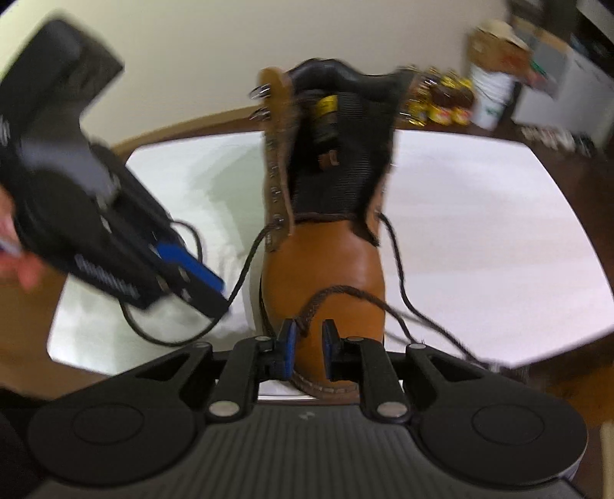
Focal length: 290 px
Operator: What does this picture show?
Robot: A black gripper is reaching toward a brown leather boot with dark laces on a white table, with some bottles and a bucket blurred in the background.
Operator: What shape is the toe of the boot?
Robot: The toe of the boot is rounded.
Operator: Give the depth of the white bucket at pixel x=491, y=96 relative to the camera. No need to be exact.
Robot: 1306 millimetres.
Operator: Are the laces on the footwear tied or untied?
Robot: The laces are untied and hang loose on both sides.
